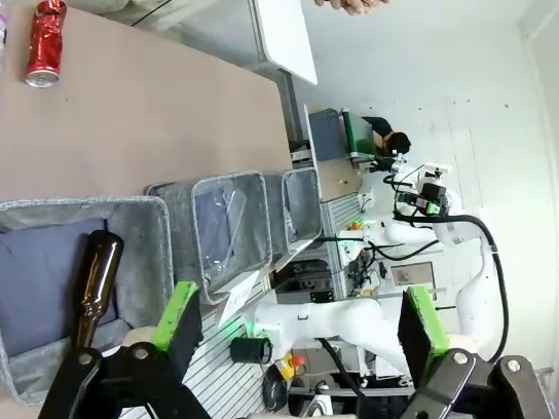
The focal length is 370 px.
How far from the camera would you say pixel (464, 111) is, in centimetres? I'd estimate 344 cm.
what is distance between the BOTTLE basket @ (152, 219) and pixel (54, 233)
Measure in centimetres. It comes to 15 cm.
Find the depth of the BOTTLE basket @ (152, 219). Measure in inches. Around 21 in.
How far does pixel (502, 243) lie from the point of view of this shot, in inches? Close to 136 in.
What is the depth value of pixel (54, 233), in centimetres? I'd estimate 45 cm.
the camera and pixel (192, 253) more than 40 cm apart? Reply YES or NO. YES
